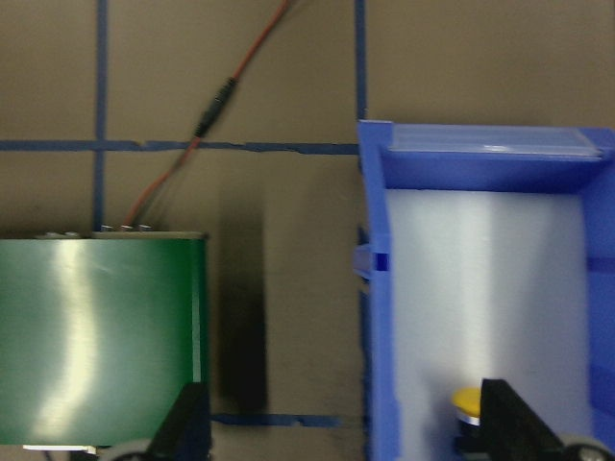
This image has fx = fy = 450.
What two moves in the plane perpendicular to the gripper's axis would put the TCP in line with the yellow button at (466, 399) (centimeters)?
10.9 centimeters right, then 9.3 centimeters down
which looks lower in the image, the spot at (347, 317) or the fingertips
the fingertips
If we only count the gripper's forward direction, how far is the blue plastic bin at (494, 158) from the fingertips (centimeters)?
approximately 18.7 centimeters
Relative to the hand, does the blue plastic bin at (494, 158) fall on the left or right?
right
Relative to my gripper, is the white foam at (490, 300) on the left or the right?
right
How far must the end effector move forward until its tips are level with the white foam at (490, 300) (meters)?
approximately 0.204 meters
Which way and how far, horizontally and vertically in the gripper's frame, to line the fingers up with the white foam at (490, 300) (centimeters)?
13.5 centimeters right, then 2.2 centimeters down
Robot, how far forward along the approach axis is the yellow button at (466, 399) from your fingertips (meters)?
approximately 0.177 meters
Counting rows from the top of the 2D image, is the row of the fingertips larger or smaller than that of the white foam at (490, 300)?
larger
